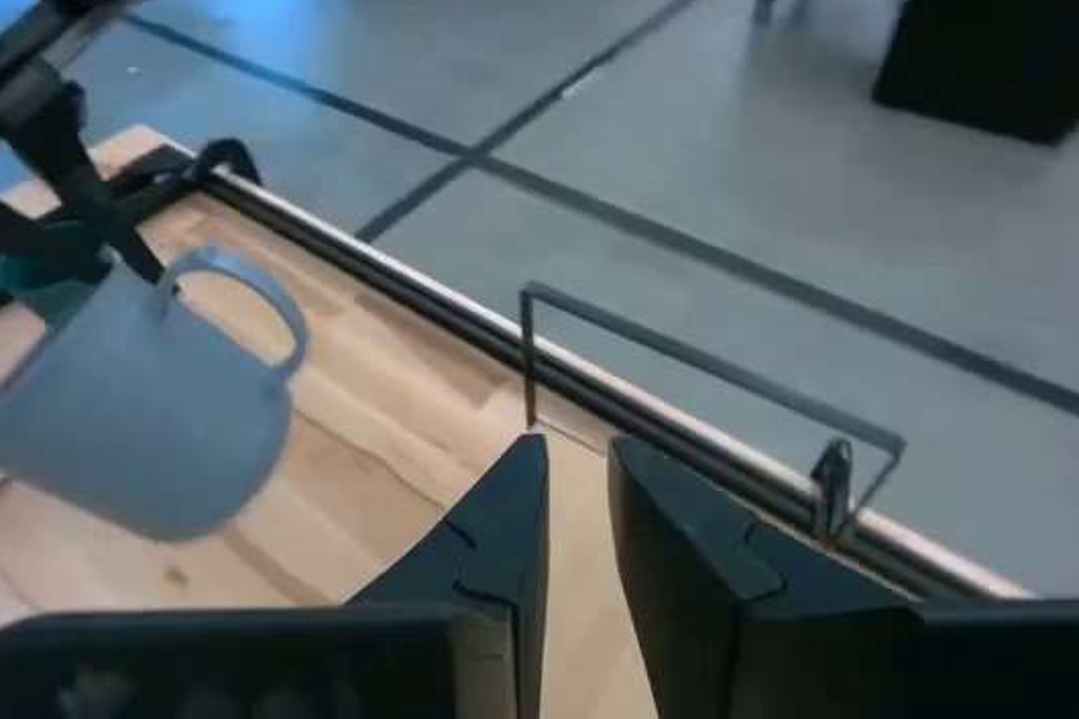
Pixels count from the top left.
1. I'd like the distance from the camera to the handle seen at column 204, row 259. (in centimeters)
Estimated at 23.3 centimeters.
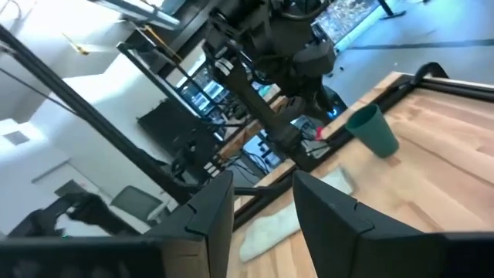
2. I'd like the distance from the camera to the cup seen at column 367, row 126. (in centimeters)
Estimated at 52.9 centimeters.
